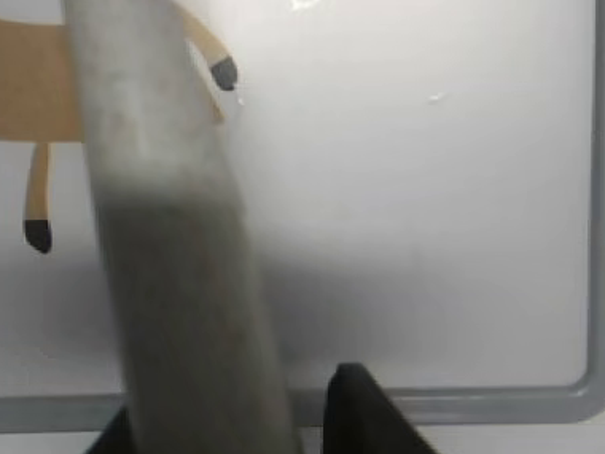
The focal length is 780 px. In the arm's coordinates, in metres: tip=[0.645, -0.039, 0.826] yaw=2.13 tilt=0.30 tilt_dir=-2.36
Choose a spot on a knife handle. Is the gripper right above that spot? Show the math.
Knife handle: at (206, 394)
Going straight down, the gripper lands at: (255, 431)
Error right in the picture ≈ -0.004 m
Error up in the picture ≈ 0.017 m
Picture right, in the arm's axes = (cos(yaw), sin(yaw)) = (cos(2.13), sin(2.13)) = (-0.531, 0.848)
Picture up, in the arm's axes = (-sin(yaw), cos(yaw)) = (-0.848, -0.531)
Move = error right · picture right + error up · picture up = -0.004 · (-0.531, 0.848) + 0.017 · (-0.848, -0.531) = (-0.012, -0.012) m
Target = tip + move = (0.645, -0.039) + (-0.012, -0.012) = (0.633, -0.051) m
Distance to move = √((-0.012)² + (-0.012)²) = 0.017 m
Lined up (within 0.02 m)? 0.017 < 0.02, so yes
